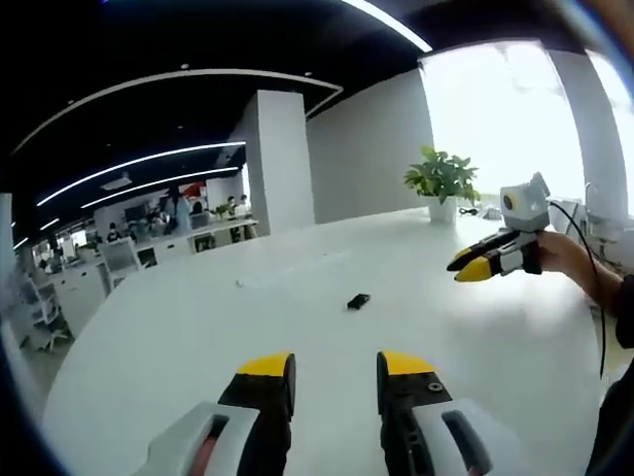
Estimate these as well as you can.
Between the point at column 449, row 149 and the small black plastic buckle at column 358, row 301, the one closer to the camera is the small black plastic buckle at column 358, row 301.
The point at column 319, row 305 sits 31.5 cm from the camera.
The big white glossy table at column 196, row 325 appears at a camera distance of 27.7 cm.
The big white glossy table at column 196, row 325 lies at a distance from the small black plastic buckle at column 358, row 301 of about 25.0 cm.
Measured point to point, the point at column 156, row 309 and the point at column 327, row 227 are 82.4 cm apart.
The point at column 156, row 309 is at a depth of 32.7 cm.
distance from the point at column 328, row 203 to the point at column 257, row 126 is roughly 176.2 cm
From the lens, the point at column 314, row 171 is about 385.7 cm away.
